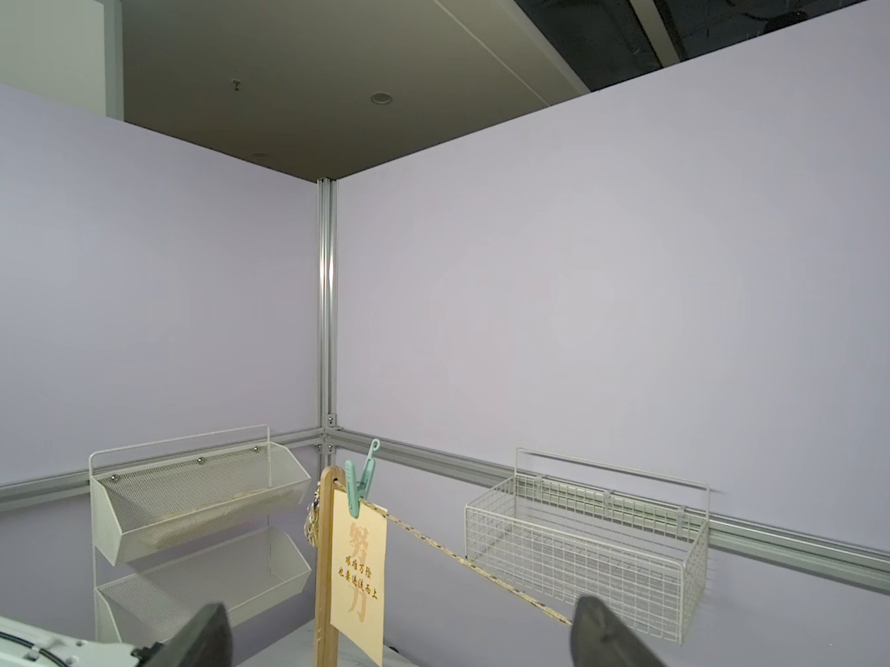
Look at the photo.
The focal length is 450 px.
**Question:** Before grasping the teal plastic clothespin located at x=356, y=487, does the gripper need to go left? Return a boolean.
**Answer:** True

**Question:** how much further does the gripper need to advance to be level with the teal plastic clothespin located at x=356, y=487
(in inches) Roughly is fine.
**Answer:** Roughly 12 in.

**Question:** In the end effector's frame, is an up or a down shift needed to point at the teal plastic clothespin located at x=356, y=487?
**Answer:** Down.

